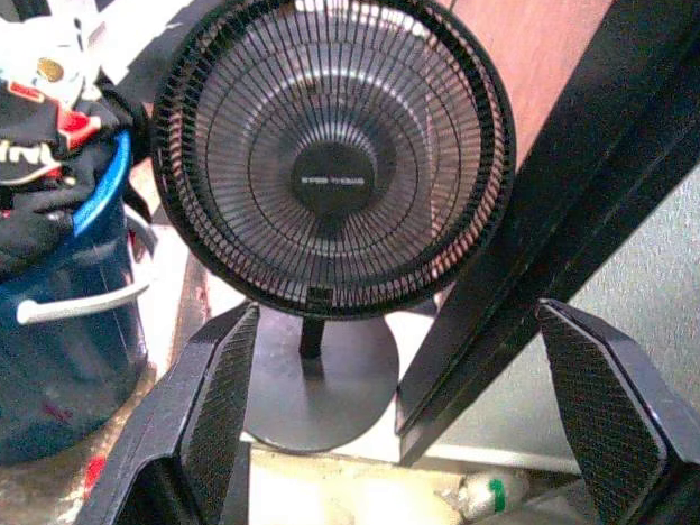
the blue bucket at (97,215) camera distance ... 315 mm
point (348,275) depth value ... 513 mm
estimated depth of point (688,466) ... 67 mm
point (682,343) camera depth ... 392 mm
